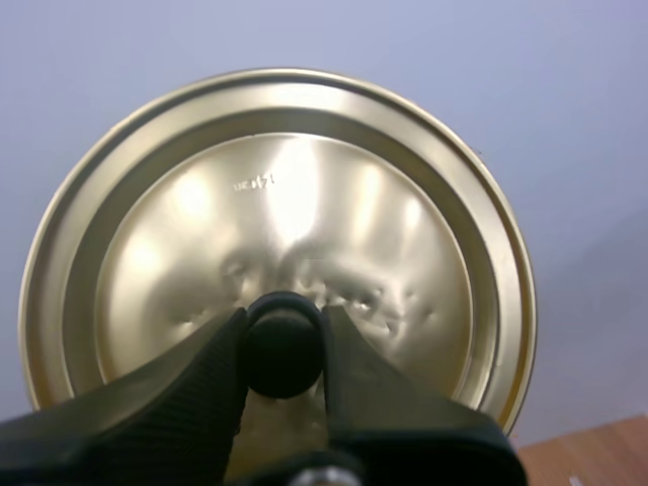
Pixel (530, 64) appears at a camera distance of 32.2 cm.
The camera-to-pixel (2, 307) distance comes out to 35.3 cm.
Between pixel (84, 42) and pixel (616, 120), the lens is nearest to pixel (84, 42).
